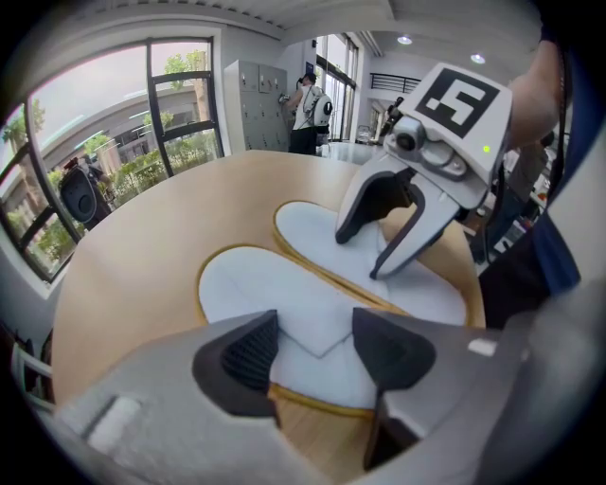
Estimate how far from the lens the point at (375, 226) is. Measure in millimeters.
157 millimetres
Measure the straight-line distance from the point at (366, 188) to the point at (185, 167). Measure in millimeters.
2586 millimetres
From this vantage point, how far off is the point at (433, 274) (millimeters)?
127 millimetres
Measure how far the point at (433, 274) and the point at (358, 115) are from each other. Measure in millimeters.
6907 millimetres
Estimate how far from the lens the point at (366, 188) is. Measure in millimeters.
126 millimetres
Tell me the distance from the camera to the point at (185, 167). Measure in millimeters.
1587 millimetres
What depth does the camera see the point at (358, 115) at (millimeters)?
4430 millimetres
